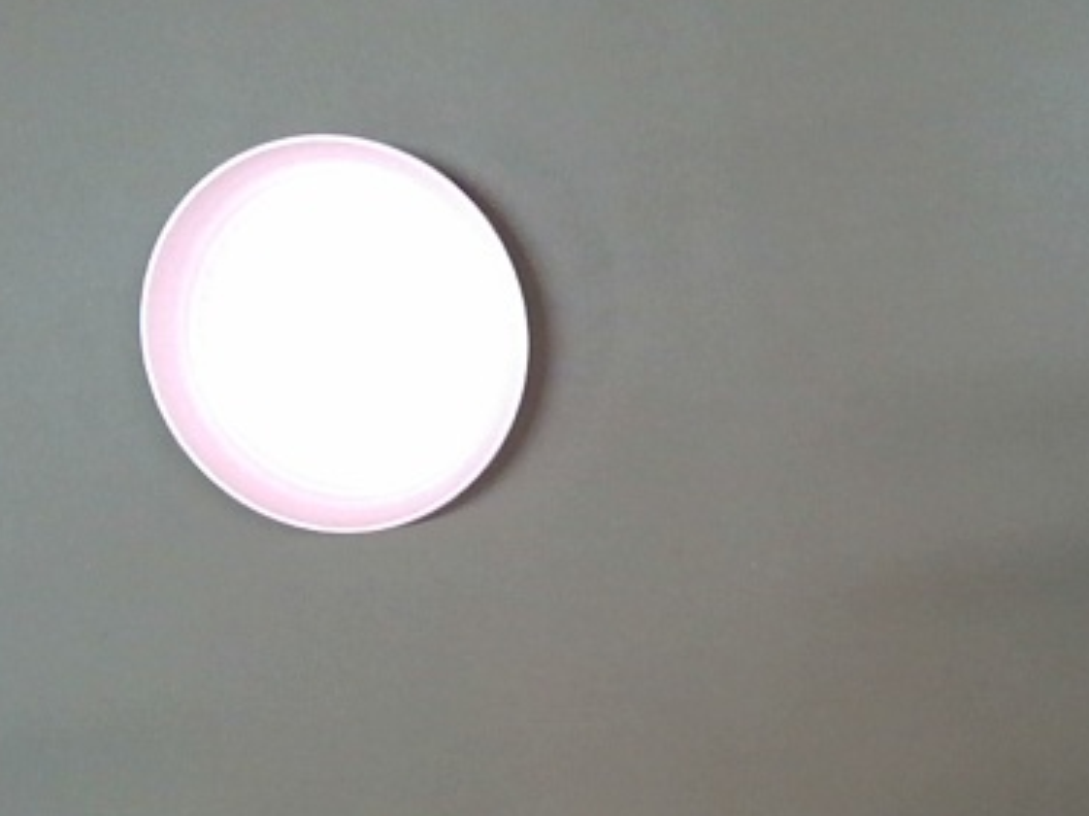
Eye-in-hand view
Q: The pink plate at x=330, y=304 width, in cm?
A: Somewhere near 19.4 cm.
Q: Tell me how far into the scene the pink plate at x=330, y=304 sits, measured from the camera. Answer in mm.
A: Roughly 580 mm.
